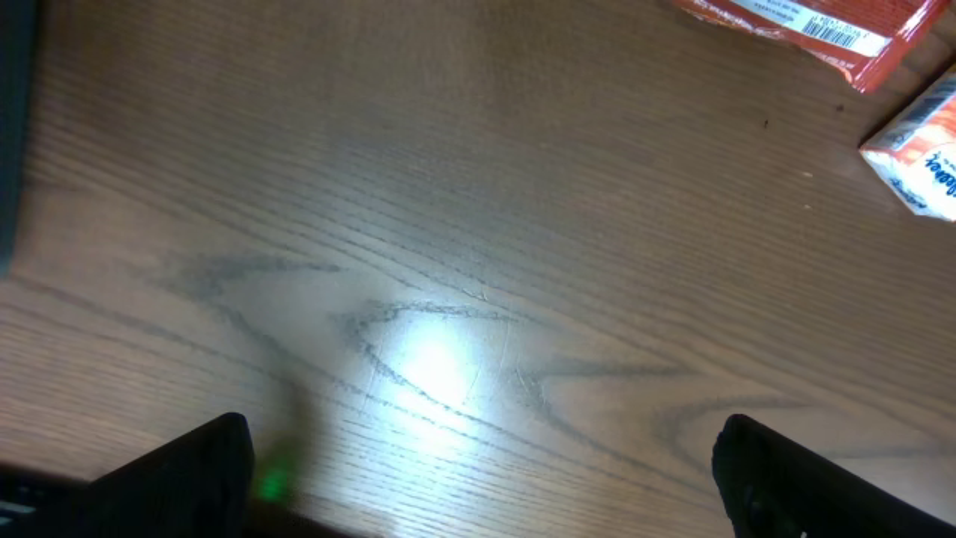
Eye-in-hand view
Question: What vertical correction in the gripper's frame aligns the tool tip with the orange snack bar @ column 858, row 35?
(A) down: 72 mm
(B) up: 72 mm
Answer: (B)

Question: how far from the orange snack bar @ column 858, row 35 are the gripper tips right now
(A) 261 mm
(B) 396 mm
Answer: (A)

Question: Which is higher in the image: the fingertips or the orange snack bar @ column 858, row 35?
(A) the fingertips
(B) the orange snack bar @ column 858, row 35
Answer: (B)

